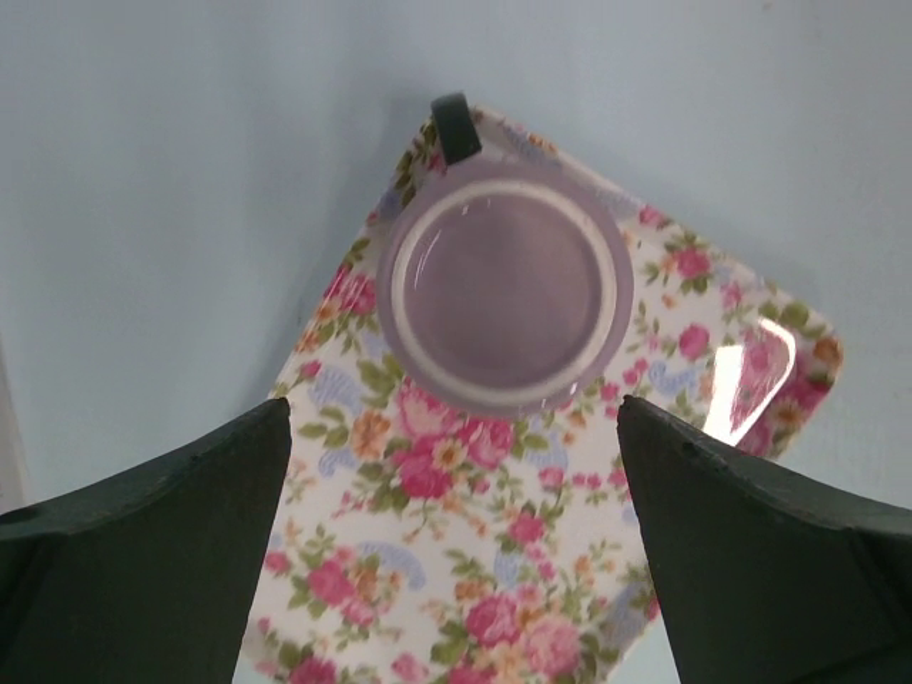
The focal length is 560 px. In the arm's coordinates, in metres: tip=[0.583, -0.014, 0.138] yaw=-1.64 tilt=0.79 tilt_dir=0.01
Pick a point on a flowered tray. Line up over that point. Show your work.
Flowered tray: at (470, 599)
Where the gripper would land: (462, 393)
Error right in the picture ≈ -0.005 m
Error up in the picture ≈ -0.126 m
Picture right, in the arm's axes = (cos(yaw), sin(yaw)) = (cos(-1.64), sin(-1.64)) = (-0.069, -0.998)
Picture up, in the arm's axes = (-sin(yaw), cos(yaw)) = (0.998, -0.069)
Move = error right × picture right + error up × picture up = -0.005 × (-0.069, -0.998) + (-0.126) × (0.998, -0.069) = (-0.125, 0.014) m
Target = tip + move = (0.583, -0.014) + (-0.125, 0.014) = (0.458, 0.000) m
Length of the move = √((-0.125)² + 0.014²) = 0.126 m
Lined up to begin with (within 0.02 m)? 0.126 ≥ 0.02, so no
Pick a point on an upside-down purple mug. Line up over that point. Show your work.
Upside-down purple mug: at (506, 292)
Where the gripper would land: (462, 393)
Error right in the picture ≈ 0.014 m
Error up in the picture ≈ 0.032 m
Picture right, in the arm's axes = (cos(yaw), sin(yaw)) = (cos(-1.64), sin(-1.64)) = (-0.069, -0.998)
Picture up, in the arm's axes = (-sin(yaw), cos(yaw)) = (0.998, -0.069)
Move = error right × picture right + error up × picture up = 0.014 × (-0.069, -0.998) + 0.032 × (0.998, -0.069) = (0.031, -0.016) m
Target = tip + move = (0.583, -0.014) + (0.031, -0.016) = (0.614, -0.030) m
Length of the move = √(0.031² + (-0.016)²) = 0.035 m
Lined up to begin with (within 0.02 m)? 0.035 ≥ 0.02, so no
